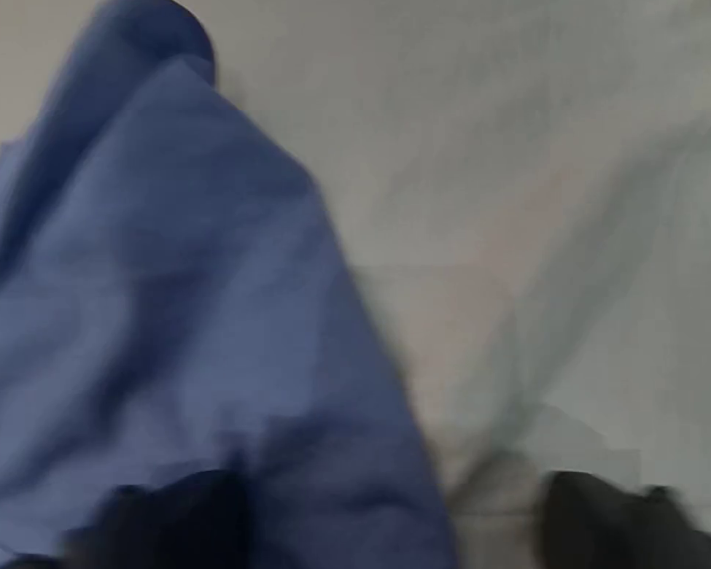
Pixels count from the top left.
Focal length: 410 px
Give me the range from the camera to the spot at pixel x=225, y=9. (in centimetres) about 16.2cm
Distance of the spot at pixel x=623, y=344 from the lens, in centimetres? about 10.6cm
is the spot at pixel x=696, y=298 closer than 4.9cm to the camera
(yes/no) no
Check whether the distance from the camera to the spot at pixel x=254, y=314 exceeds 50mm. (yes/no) yes
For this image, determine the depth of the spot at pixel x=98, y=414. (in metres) about 0.104m
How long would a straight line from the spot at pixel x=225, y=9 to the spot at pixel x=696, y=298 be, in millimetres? about 232mm
